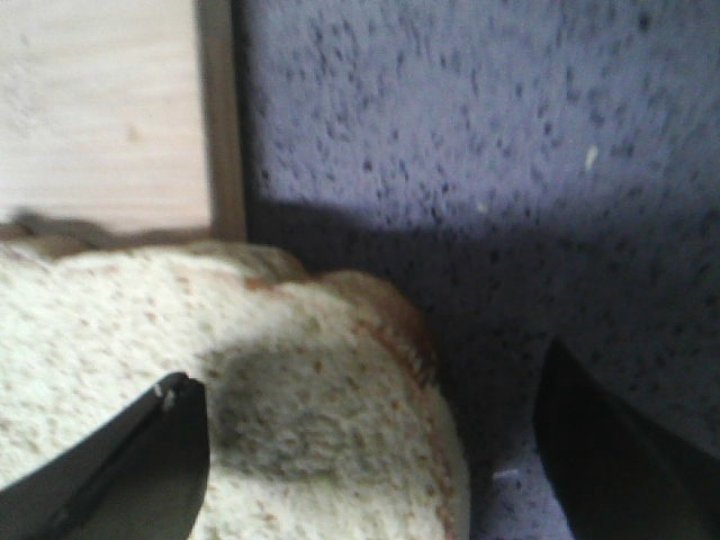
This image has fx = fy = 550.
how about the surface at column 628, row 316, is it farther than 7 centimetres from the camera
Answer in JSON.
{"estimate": true}
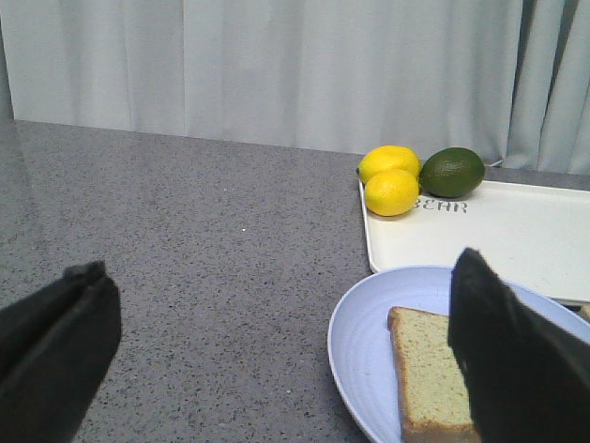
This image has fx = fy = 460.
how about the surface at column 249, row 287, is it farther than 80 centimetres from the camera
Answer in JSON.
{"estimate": false}
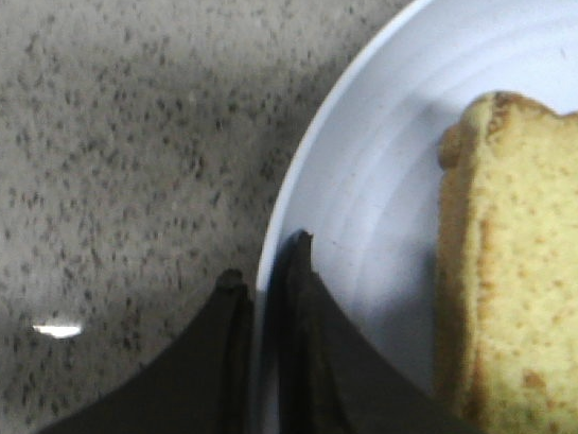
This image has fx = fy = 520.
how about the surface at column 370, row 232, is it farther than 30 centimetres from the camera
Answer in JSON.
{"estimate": false}
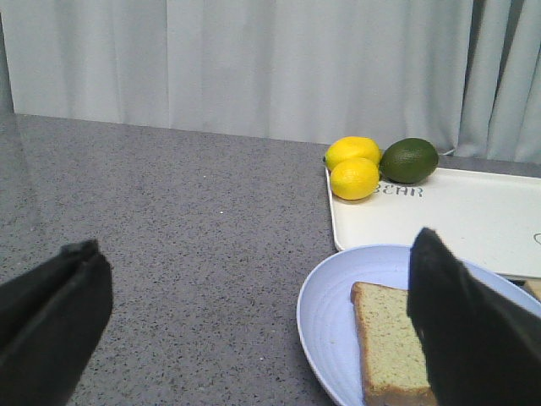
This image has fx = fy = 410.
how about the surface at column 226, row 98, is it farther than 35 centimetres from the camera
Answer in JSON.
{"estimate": true}
